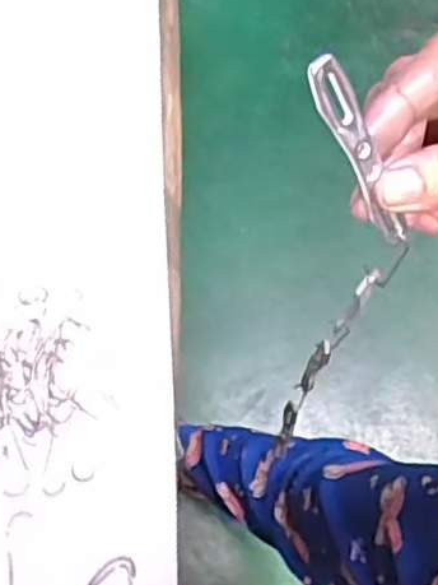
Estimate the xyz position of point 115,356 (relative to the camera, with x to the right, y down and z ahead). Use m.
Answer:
(-0.051, 0.031, 0.424)

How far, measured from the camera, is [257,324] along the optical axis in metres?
1.253

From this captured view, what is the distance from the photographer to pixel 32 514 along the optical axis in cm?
40.4

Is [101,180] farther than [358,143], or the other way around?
[101,180]

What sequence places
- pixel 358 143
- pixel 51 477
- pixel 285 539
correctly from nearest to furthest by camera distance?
pixel 358 143
pixel 51 477
pixel 285 539

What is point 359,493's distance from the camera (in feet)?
2.373

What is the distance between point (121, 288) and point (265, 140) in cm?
96.6

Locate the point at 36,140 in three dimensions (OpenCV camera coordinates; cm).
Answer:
(-10.1, -8.4, 46.8)

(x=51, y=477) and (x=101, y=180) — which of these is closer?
(x=51, y=477)

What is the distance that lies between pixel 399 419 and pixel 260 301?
0.869 feet

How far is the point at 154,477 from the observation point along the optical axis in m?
0.405

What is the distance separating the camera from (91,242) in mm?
445

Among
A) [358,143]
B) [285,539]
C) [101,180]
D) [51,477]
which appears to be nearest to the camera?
[358,143]

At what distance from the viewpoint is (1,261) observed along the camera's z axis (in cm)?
44.5

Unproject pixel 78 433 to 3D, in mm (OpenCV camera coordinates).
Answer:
(-67, 67, 413)

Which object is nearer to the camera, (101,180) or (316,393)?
(101,180)

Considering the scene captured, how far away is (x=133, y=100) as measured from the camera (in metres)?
0.469

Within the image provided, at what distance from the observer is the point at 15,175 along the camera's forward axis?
18.19 inches

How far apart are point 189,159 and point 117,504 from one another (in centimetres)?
91.9

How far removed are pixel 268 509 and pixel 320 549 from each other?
0.329 ft

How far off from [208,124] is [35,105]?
0.855 meters

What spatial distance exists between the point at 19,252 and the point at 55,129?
74mm

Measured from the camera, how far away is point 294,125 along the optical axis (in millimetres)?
1377
